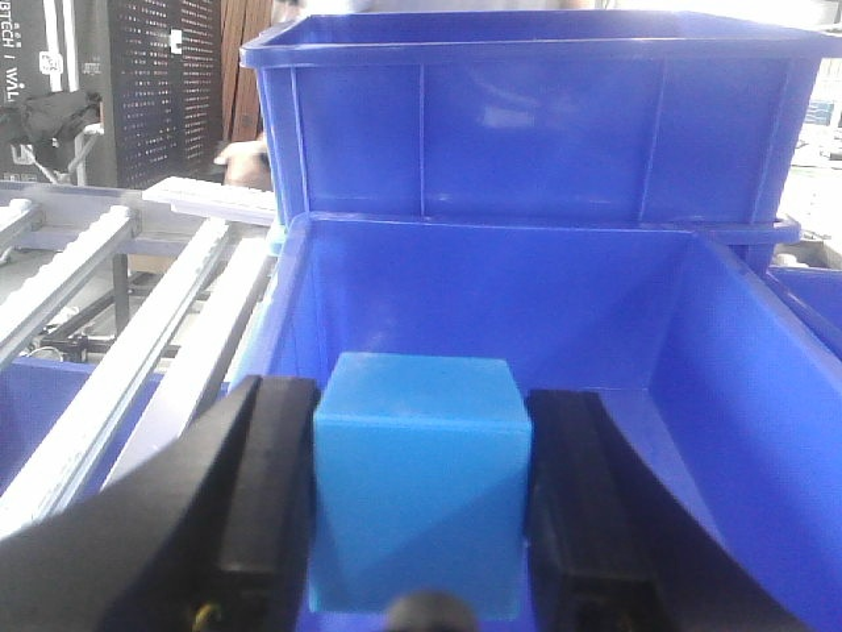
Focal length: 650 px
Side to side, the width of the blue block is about 3.4 centimeters.
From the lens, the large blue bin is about 46.8 centimeters away.
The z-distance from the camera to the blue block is 10.7 centimeters.
